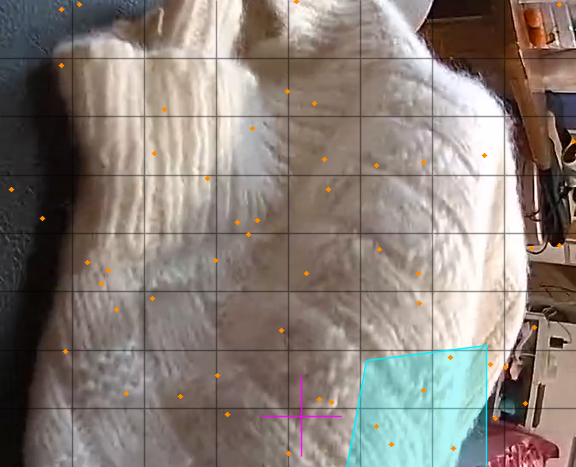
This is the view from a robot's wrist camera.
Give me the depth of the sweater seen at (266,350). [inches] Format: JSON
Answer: {"estimate_in": 4.1}
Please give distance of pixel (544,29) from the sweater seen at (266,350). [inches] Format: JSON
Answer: {"estimate_in": 45.4}
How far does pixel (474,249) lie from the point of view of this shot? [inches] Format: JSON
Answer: {"estimate_in": 5.1}
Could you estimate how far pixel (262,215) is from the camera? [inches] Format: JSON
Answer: {"estimate_in": 5.1}
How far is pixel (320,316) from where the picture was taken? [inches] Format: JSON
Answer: {"estimate_in": 4.3}
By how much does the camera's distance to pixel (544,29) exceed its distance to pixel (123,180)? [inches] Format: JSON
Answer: {"estimate_in": 34.3}
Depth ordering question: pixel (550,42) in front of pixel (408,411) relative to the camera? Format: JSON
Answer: {"estimate": false}
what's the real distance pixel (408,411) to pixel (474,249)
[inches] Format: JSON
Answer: {"estimate_in": 1.8}
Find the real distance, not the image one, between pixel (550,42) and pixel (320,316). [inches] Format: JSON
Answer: {"estimate_in": 46.1}
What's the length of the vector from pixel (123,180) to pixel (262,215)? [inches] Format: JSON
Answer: {"estimate_in": 1.4}
